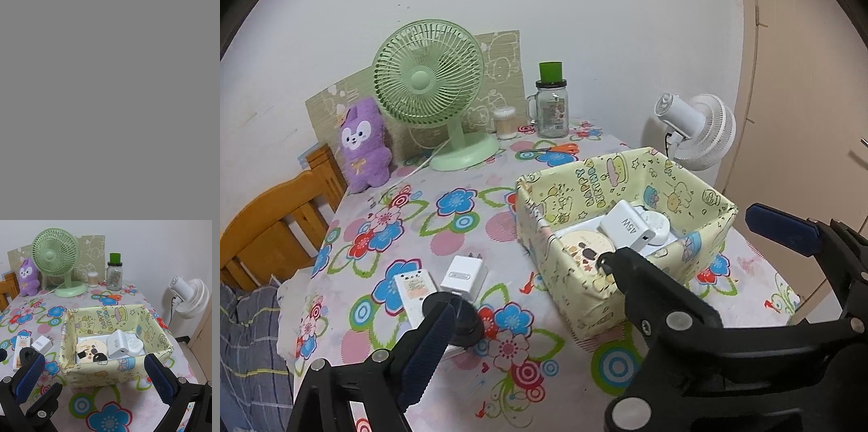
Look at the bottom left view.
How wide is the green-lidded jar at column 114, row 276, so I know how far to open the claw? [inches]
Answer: It measures about 3.0 inches.
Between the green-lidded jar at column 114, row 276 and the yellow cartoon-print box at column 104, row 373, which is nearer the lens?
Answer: Going with the yellow cartoon-print box.
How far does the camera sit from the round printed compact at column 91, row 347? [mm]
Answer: It's roughly 289 millimeters from the lens.
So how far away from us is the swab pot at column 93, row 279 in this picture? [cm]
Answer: I'd estimate 60.7 centimeters.
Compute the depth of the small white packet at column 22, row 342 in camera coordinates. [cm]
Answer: Roughly 29.4 centimeters.
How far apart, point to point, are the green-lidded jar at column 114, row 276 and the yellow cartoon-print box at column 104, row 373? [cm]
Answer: Around 47.7 centimeters.
